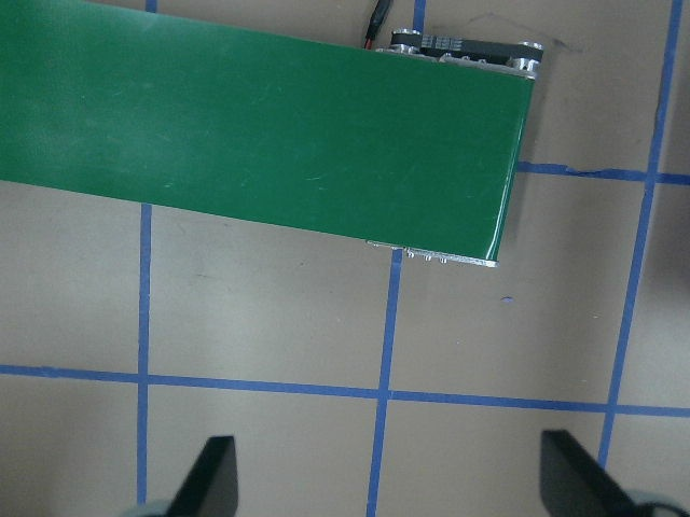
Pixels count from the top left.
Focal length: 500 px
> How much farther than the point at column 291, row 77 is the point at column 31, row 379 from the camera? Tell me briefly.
Approximately 4.3 inches.
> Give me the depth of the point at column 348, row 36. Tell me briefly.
That's 18.0 inches.
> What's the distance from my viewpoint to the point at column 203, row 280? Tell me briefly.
About 19.3 inches from the camera.
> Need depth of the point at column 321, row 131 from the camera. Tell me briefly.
The depth is 15.9 inches.
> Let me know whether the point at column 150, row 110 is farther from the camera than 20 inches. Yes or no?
No.
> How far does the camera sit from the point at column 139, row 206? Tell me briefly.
I'd estimate 18.8 inches.
